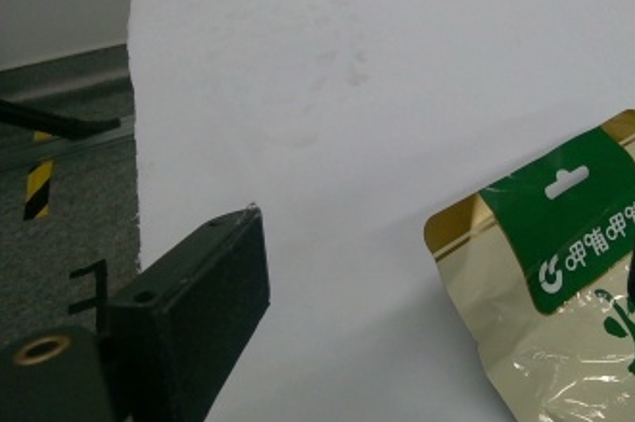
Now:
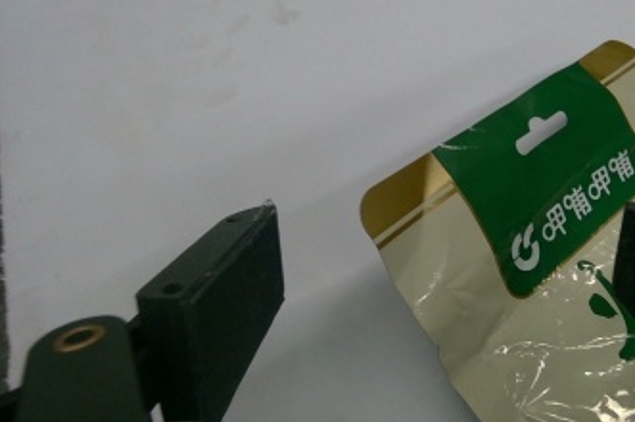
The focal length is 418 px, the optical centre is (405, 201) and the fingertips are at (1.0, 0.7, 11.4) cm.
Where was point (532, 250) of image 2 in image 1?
[556, 276]
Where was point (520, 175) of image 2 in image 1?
[548, 215]
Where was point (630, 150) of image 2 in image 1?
out of view
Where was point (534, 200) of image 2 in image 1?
[559, 236]
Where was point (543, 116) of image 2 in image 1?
[569, 168]
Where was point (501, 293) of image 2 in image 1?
[529, 309]
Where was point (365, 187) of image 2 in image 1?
[428, 214]
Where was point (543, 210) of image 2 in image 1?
[567, 244]
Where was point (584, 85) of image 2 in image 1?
[604, 145]
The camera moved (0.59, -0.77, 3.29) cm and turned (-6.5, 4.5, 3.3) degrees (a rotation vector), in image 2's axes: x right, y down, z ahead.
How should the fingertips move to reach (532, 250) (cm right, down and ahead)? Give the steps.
Match in image 1: (556, 276)
Lens distortion: small
With the camera's turn undone = (556, 276) rotated by (6.5, -4.5, -3.3) degrees = (521, 219)
Shift in y = 219 - 250 = -31 px
Pixels from centre = 219 - 201 = 18 px
Depth = (focal length * move down - pixels from centre * move ahead) / shift = (418 * (-0.77) - 18 * 3.29) / (-31) = (-321.86 - 59.22) / (-31) = -381.08 / (-31) = 12.3 cm
Right of the camera = (x - centre x) * depth / focal length = (532 - 405) * 12.3 / 418 = 3.7 cm
Down from the camera = (y - centre y) * depth / focal length = (250 - 201) * 12.3 / 418 = 1.4 cm
From the fingertips = (right, down, depth) - fingertips = (3.7, 1.4, 12.3) - (1.0, 0.7, 11.4) = (2.7, 0.7, 0.9) cm
Is that point where the fingertips would close? maybe
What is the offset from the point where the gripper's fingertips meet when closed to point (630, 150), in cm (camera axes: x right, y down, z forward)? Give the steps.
Match in image 1: out of view, so can't triangulate
Depth: about 14.1 cm
Right of the camera = (x - centre x) * depth / focal length = (630 - 405) * 14.1 / 418 = 7.6 cm
Down from the camera = (y - centre y) * depth / focal length = (150 - 201) * 14.1 / 418 = -1.7 cm
From the fingertips = (right, down, depth) - fingertips = (7.6, -1.7, 14.1) - (1.0, 0.7, 11.4) = (6.6, -2.4, 2.7) cm
Is that point where the fingertips would close? no
